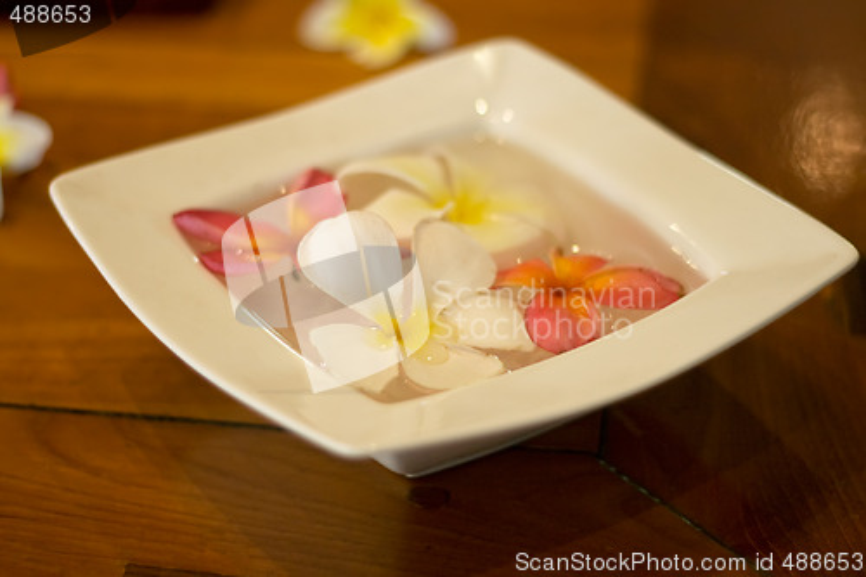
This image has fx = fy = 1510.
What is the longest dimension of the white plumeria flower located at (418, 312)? Roughly 71 mm
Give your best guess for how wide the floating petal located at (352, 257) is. Roughly 29 mm
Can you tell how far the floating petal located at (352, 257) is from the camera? Roughly 468 mm
